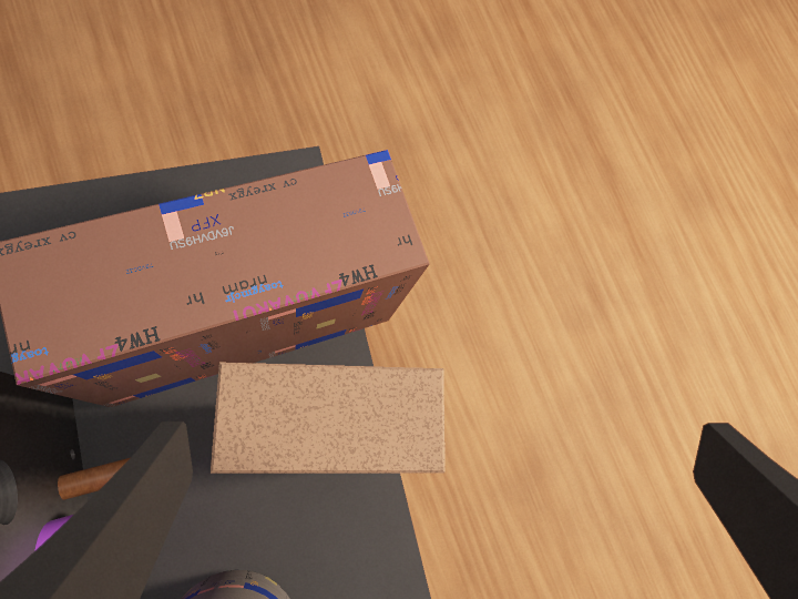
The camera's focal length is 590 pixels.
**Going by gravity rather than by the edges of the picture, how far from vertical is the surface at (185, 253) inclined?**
90°

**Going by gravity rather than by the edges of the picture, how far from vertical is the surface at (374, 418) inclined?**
90°

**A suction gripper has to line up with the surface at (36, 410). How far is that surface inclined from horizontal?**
90°

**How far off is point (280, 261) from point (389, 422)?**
0.088 m

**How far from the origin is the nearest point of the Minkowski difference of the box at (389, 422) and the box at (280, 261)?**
0.022 m

